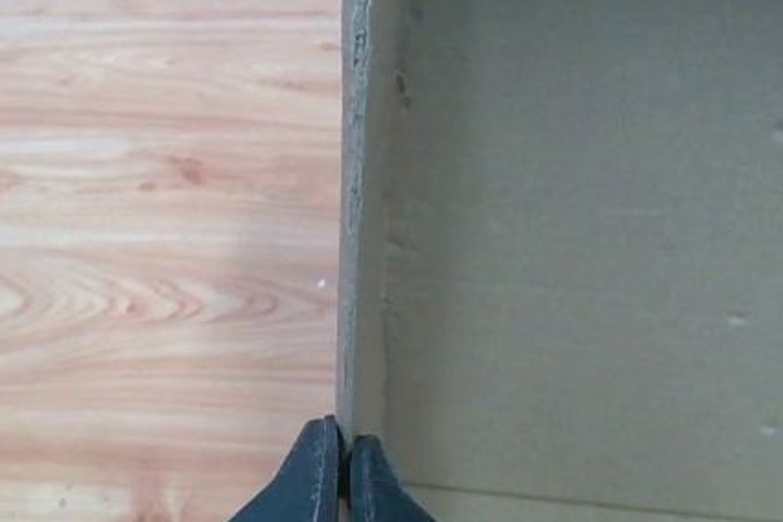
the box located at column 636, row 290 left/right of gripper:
right
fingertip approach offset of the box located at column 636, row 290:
3 centimetres
